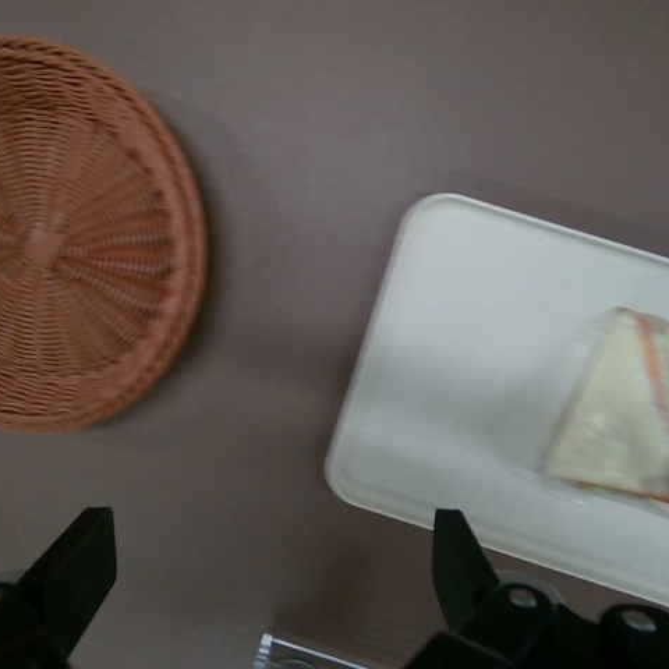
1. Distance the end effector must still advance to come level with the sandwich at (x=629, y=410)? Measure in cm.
The sandwich at (x=629, y=410) is 25.8 cm ahead.
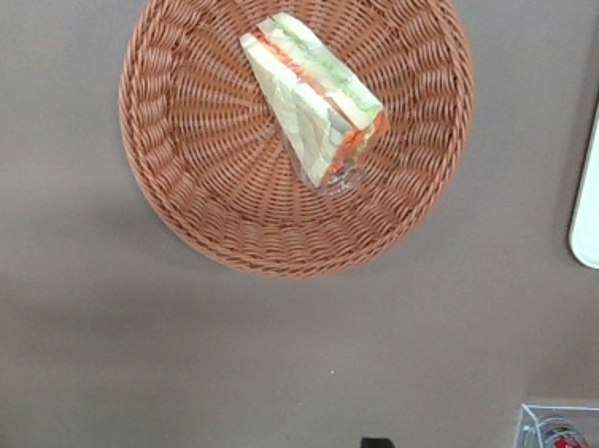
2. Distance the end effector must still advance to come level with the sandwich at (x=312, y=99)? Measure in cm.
The sandwich at (x=312, y=99) is 31.1 cm ahead.
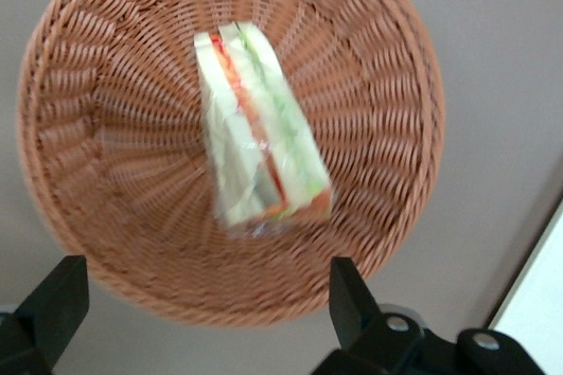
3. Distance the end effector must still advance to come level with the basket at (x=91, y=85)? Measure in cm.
The basket at (x=91, y=85) is 16.5 cm ahead.
